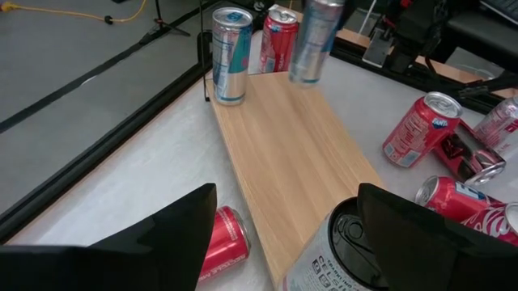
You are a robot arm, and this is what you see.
Looking from the camera, on which side of the silver-blue can at (231, 18) would you fail to find the red can at (430, 120), right or left?
A) left B) right
Answer:
A
If the gripper were lined up over the silver-blue can at (231, 18) but meant to reach the red can at (430, 120), which way should it shift in the image, right or left?
A) left B) right
Answer:
B
Which side of the photo, top or bottom, should a crop start from so that the silver-blue can at (231, 18) disappears before the red can at (430, 120)?
A) top B) bottom
Answer:
A
